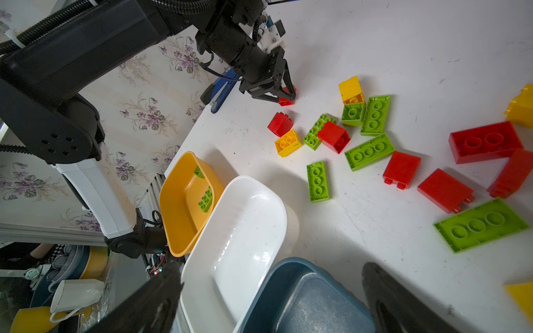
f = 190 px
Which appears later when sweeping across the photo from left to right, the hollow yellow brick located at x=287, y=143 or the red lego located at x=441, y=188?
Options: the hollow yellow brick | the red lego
the red lego
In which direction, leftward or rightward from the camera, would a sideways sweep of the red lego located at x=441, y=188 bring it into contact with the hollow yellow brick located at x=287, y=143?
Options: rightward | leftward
leftward
